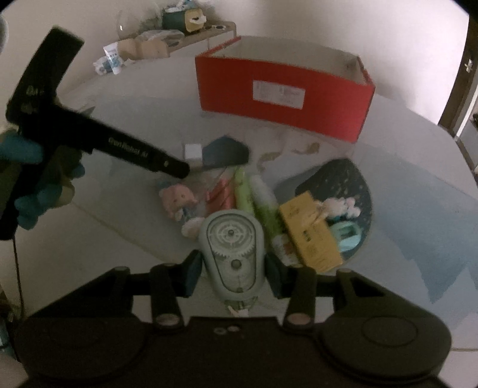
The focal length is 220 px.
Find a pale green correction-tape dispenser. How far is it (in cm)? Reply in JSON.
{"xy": [233, 256], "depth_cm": 14.5}
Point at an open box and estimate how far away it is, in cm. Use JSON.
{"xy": [284, 98], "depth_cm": 29.6}
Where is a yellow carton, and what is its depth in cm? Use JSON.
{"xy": [310, 235], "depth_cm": 17.2}
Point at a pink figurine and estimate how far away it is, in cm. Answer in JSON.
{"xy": [178, 201], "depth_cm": 21.3}
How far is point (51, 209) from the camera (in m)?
0.251
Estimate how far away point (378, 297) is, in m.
0.065
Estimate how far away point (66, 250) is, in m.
0.211
